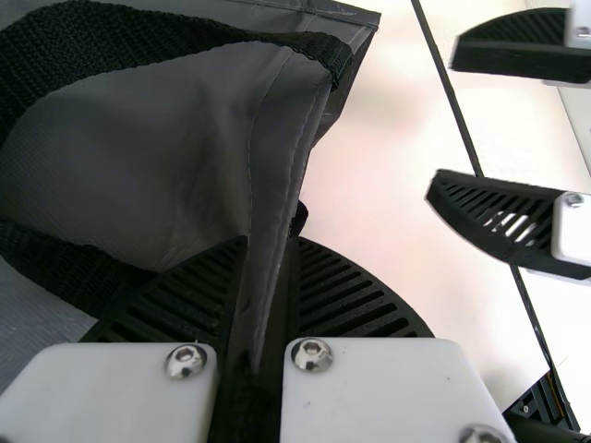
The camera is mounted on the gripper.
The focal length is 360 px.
### How far does the surface at x=468, y=306 sit from the surface at x=549, y=415?
1. 8.2 inches
2. 14.6 inches
1.

### How far do you reckon the surface at x=430, y=105 is from the surface at x=536, y=117?
1. 16.5 inches
2. 10.2 inches
2.

### Give the depth of the surface at x=471, y=161 relative to the camera.
1. 35.5 inches
2. 10.7 inches
3. 19.5 inches
4. 5.9 inches
3.

### camera to the surface at x=549, y=415 distance pls
1. 34.8 inches
2. 18.9 inches
2.

### In this picture, how far from the camera is the surface at x=459, y=280?
1. 4.2 inches
2. 17.2 inches
3. 8.6 inches
4. 2.1 inches
2.

### Is the surface at x=536, y=117 farther from the camera than the surface at x=375, y=205, or is it the other way around?
1. the surface at x=375, y=205
2. the surface at x=536, y=117
2.

### quick q: the surface at x=468, y=306 under 27 inches from the cam?
1. Yes
2. No
1.

### How far is the surface at x=430, y=105 from where the picture was taken?
1. 18.7 inches
2. 30.3 inches
1.

